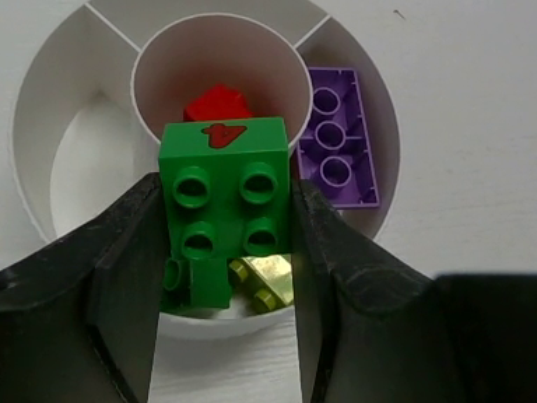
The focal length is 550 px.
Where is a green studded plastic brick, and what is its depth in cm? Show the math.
Position in the image: (224, 168)
Endpoints: (221, 122), (230, 257)
Apparent size = √((230 − 221)² + (257 − 122)²) = 135 px
Real size ≈ 3.6 cm
Depth = focal length × real size / apparent size = 550 × 3.6 / 135 = 14.7 cm
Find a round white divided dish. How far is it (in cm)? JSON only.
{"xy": [74, 140], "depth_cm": 27.0}
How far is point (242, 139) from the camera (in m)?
0.139
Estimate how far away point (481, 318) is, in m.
0.034
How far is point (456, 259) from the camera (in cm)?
30.1
